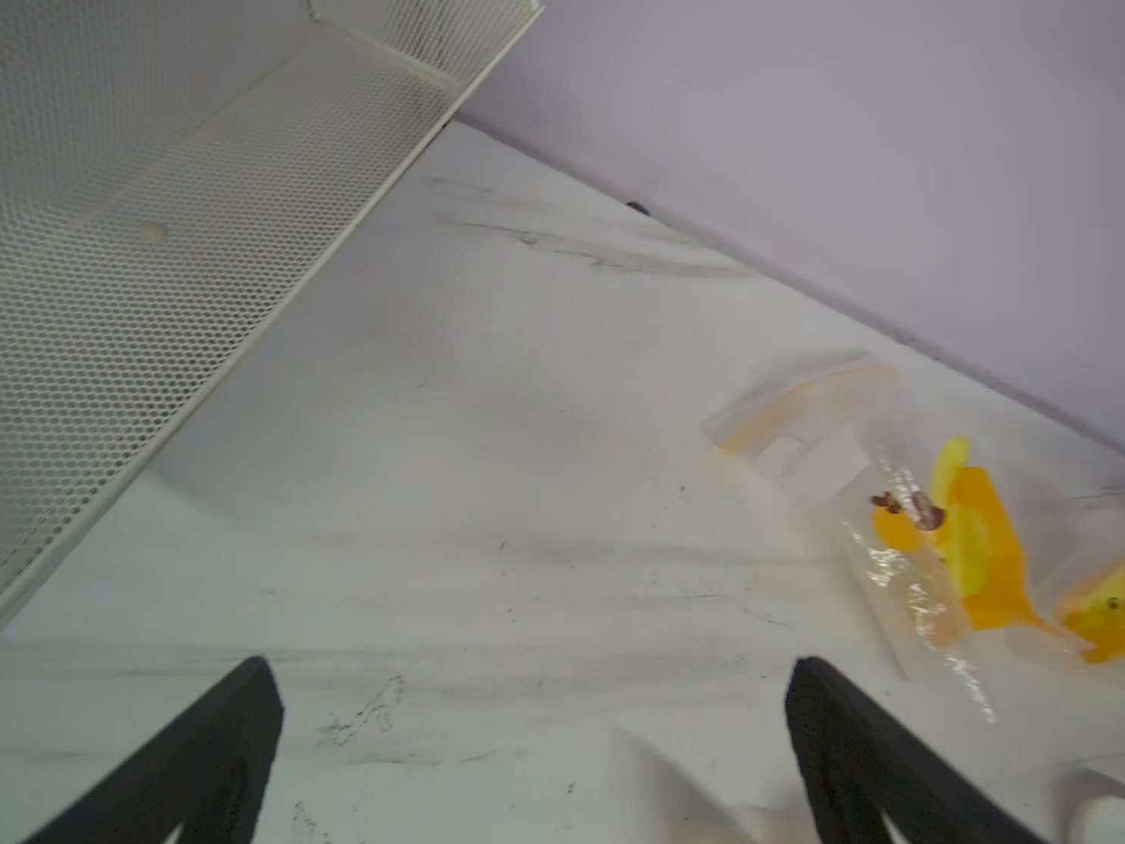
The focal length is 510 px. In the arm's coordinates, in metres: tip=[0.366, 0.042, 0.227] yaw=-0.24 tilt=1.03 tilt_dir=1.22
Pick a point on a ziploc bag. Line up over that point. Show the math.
Ziploc bag: at (823, 431)
Spot straight below the gripper: (468, 718)
Error right in the image ≈ 0.214 m
Error up in the image ≈ 0.149 m
Image right, in the arm's axes = (cos(yaw), sin(yaw)) = (cos(-0.24), sin(-0.24)) = (0.971, -0.238)
Image up, in the arm's axes = (-sin(yaw), cos(yaw)) = (0.238, 0.971)
Move = error right × image right + error up × image up = 0.214 × (0.971, -0.238) + 0.149 × (0.238, 0.971) = (0.243, 0.094) m
Goal = tip + move = (0.366, 0.042) + (0.243, 0.094) = (0.609, 0.136) m
Distance to move = √(0.243² + 0.094²) = 0.261 m
Lined up before the move (within 0.02 m)? 0.261 ≥ 0.02, so no
